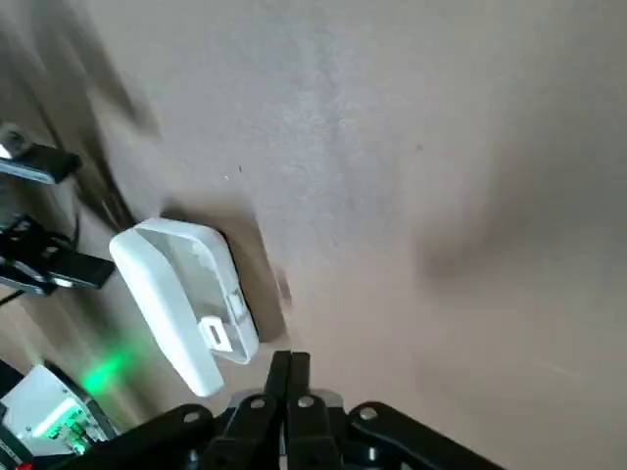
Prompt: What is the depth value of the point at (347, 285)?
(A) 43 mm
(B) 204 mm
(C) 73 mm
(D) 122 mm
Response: (B) 204 mm

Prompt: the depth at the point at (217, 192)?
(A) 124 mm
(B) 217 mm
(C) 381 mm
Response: (B) 217 mm

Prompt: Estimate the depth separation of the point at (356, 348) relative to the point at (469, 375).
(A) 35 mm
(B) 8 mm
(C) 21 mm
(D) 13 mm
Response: (A) 35 mm

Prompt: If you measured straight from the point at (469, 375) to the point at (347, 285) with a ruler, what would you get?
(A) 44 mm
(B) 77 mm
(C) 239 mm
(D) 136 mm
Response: (B) 77 mm

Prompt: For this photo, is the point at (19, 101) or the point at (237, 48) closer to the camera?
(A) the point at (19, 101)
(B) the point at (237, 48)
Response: (B) the point at (237, 48)

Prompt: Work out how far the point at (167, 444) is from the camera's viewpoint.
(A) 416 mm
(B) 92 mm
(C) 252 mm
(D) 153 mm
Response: (B) 92 mm

